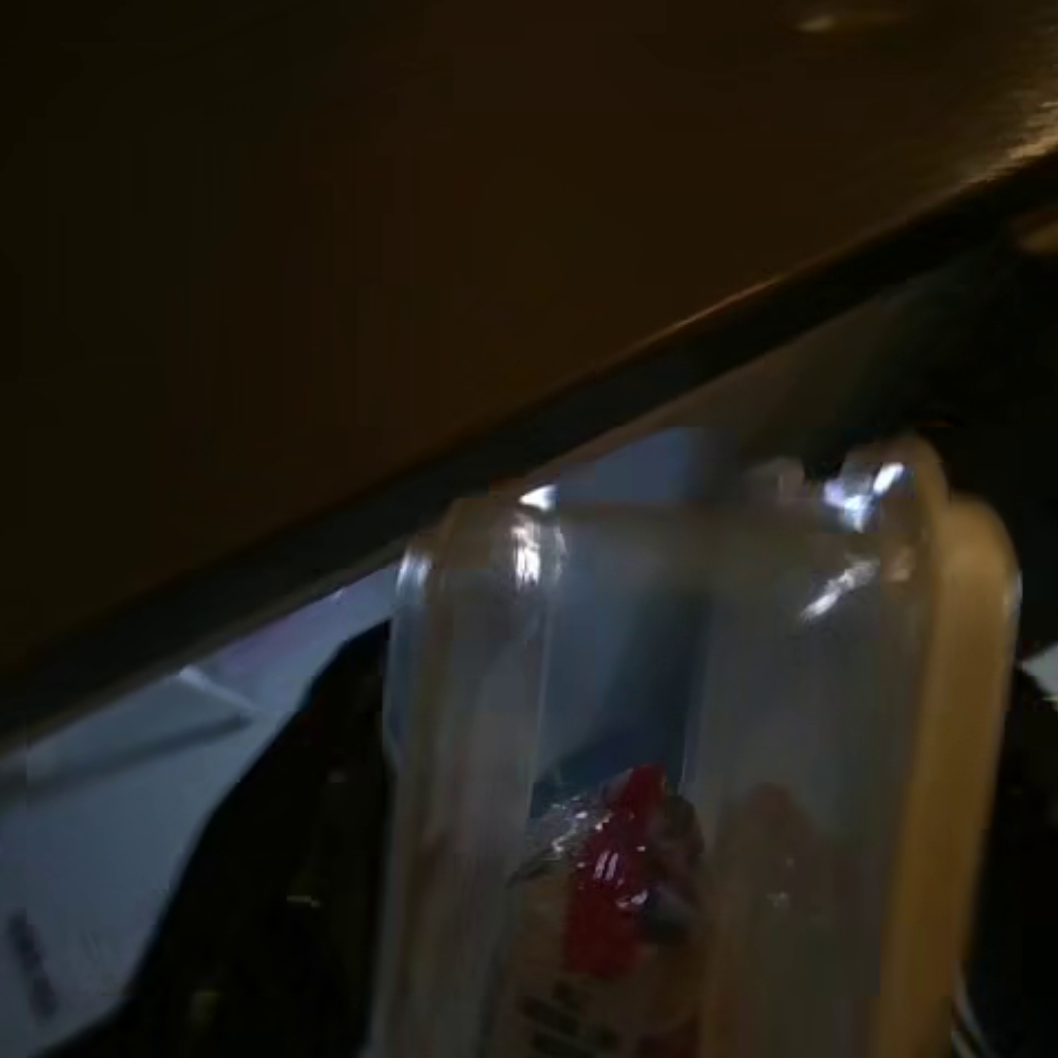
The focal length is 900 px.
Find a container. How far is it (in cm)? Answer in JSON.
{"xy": [603, 861], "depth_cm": 8.2}
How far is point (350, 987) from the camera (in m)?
0.075
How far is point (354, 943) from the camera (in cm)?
7.5
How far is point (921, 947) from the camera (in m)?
0.067
